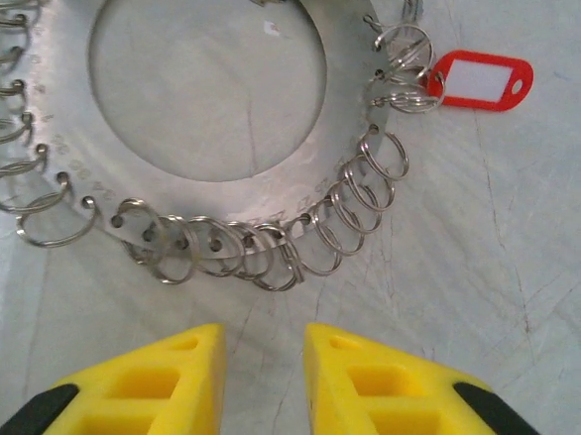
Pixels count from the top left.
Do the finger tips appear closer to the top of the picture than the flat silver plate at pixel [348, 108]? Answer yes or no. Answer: no
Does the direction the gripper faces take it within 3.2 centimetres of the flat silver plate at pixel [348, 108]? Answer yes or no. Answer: no
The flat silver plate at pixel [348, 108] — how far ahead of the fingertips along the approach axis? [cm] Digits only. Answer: 8.7
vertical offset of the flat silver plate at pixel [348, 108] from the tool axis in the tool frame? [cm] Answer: up: 3.6
